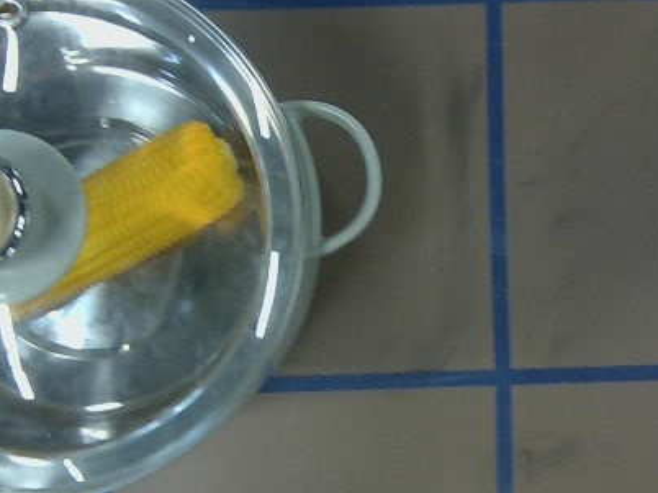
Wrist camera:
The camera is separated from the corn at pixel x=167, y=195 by 367mm.
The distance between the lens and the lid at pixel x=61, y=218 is 290mm.
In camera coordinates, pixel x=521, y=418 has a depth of 455mm.
